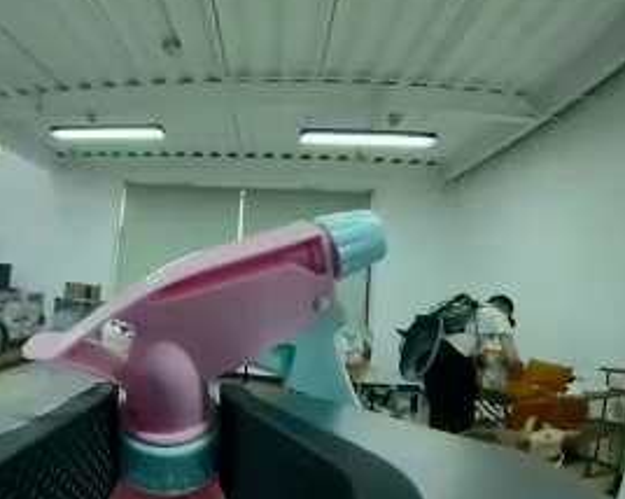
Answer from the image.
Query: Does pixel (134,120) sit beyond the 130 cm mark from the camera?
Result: Yes
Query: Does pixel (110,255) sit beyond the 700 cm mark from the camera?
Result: No
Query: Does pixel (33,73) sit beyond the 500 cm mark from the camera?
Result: No
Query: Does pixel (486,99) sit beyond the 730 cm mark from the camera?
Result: No
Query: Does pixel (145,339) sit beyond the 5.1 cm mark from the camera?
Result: Yes
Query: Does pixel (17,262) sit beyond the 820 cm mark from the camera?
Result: No
